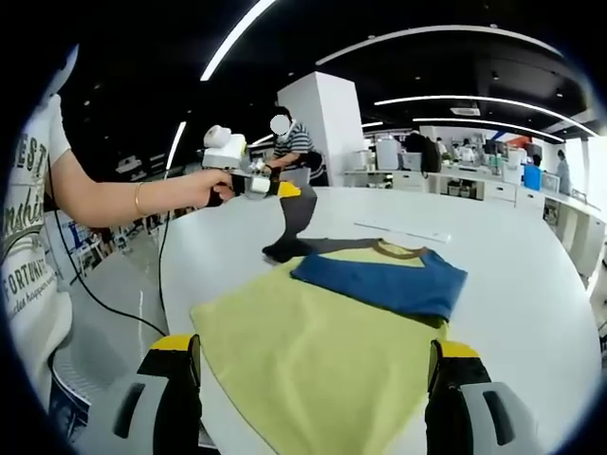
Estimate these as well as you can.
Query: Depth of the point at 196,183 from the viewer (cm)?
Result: From where the picture was taken, the point at 196,183 is about 26.5 cm away.
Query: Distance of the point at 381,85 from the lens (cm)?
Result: From the lens, the point at 381,85 is about 332.5 cm away.
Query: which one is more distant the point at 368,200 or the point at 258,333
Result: Between the point at 368,200 and the point at 258,333, the greater distance from the camera belongs to the point at 368,200.
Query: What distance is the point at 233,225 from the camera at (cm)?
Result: The distance from the camera to the point at 233,225 is 80.9 cm.
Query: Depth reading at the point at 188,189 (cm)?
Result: Looking through the camera, the point at 188,189 is about 26.2 cm away.
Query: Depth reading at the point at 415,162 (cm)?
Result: The distance from the camera to the point at 415,162 comes out to 201.4 cm.
